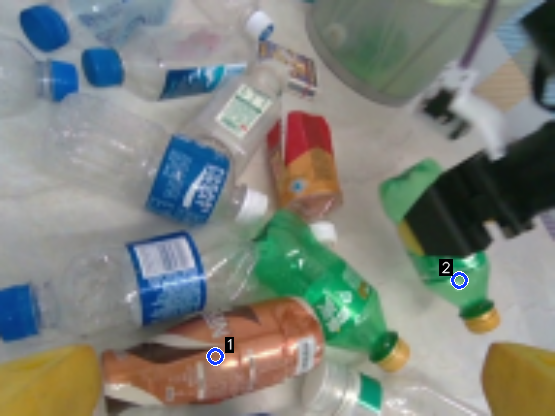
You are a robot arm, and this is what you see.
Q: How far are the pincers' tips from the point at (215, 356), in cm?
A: 14.8 cm
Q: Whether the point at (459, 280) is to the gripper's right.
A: Yes
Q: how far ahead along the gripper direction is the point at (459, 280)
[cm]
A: 20.4 cm
